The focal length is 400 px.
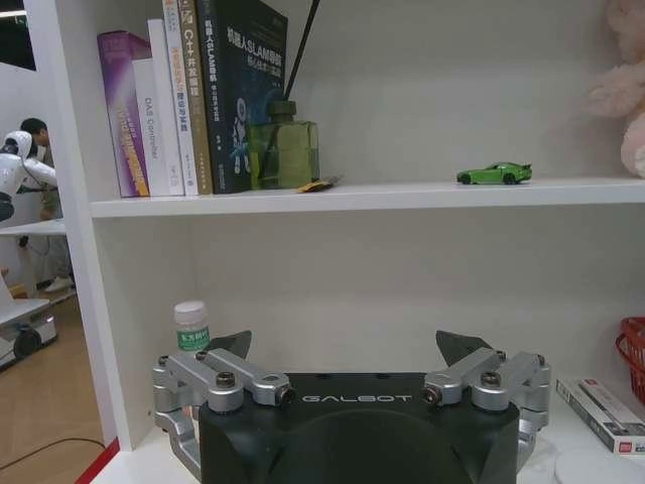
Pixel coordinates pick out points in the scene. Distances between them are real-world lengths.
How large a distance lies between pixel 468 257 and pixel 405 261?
102 millimetres

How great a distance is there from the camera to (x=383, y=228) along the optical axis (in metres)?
0.666

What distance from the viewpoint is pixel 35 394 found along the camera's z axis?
207.0 cm

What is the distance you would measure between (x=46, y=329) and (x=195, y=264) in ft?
8.308

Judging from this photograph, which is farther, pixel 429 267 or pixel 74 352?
pixel 74 352

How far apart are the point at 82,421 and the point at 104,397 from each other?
1.284m

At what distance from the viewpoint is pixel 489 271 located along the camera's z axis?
65.5 cm

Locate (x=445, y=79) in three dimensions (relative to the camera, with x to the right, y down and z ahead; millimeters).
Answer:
(187, -256, 604)

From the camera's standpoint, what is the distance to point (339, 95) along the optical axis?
2.077ft

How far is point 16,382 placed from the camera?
2.203 metres

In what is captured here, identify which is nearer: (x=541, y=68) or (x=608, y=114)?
(x=608, y=114)

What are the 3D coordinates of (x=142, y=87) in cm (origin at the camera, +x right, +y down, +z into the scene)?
(-22.6, -19.9, 49.3)

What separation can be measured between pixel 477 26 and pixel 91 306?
84.9cm

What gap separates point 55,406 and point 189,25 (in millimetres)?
2180

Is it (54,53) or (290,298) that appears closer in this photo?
(54,53)

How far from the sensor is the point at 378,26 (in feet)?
1.974

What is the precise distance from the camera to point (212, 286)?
29.09 inches

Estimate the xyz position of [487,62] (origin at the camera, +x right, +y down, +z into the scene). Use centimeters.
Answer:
(24.5, -27.6, 58.9)

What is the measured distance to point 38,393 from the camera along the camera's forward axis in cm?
208.0

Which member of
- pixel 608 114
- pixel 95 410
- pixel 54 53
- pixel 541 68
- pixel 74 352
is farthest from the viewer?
pixel 74 352

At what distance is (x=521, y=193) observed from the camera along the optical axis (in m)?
0.399

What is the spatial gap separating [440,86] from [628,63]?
0.241 m

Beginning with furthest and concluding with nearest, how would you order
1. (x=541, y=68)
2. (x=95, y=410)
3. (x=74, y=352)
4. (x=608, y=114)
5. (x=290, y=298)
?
(x=74, y=352), (x=95, y=410), (x=290, y=298), (x=541, y=68), (x=608, y=114)
